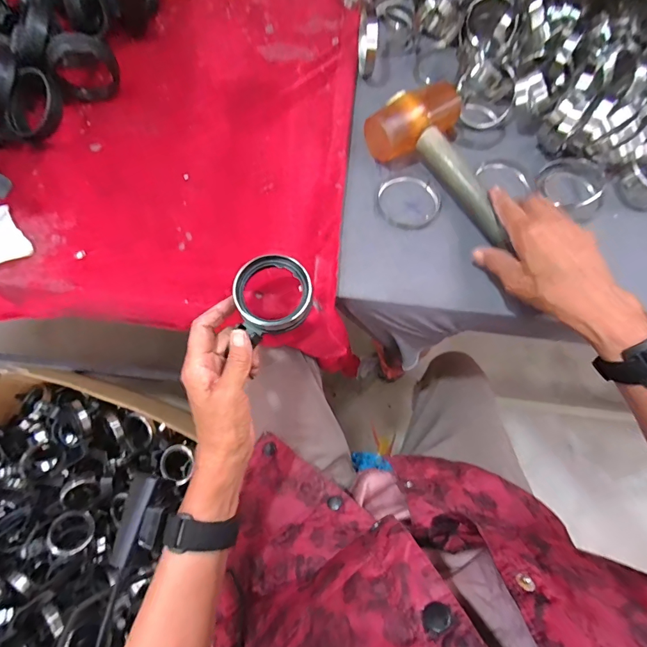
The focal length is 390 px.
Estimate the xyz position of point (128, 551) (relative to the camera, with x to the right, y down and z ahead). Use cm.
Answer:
(-15.7, 18.5, 31.5)

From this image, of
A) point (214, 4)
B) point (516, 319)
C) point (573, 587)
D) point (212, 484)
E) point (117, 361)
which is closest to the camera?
point (573, 587)

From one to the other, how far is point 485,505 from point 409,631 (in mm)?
233

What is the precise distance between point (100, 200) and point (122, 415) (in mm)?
483

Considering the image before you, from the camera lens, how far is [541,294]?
1.137 feet

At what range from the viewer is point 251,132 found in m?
0.471

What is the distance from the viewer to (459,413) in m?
0.622

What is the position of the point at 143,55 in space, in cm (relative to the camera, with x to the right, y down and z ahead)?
(-23.0, -34.0, 49.6)

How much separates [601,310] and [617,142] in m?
0.266

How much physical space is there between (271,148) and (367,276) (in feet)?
0.635

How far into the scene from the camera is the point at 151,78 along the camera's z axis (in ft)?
1.591

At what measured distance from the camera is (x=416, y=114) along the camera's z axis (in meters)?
0.437

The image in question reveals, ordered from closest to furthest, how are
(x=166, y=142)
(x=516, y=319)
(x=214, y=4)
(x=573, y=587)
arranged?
(x=573, y=587) → (x=516, y=319) → (x=166, y=142) → (x=214, y=4)

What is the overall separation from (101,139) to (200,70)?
15.2cm

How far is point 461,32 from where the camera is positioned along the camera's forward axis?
533 mm

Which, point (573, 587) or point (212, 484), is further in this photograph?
point (212, 484)

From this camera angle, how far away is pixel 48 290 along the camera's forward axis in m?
0.403

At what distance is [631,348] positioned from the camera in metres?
0.313

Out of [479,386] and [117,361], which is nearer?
[479,386]

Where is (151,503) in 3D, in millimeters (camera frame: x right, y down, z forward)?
(-144, 151, 327)

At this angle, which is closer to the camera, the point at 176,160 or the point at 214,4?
the point at 176,160

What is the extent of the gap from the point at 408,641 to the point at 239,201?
40.9 cm

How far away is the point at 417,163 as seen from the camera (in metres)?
0.482
